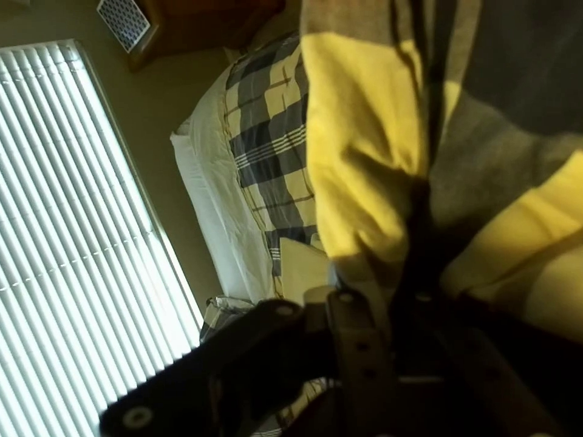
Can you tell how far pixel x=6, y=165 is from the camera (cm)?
around 167.3 cm

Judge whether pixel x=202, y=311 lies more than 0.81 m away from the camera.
yep

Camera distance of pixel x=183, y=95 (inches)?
around 83.8 in

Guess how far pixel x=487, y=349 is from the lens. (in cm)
around 9.7 cm

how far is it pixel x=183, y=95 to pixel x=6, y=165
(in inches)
around 32.5 in

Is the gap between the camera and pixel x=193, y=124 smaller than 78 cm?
nope

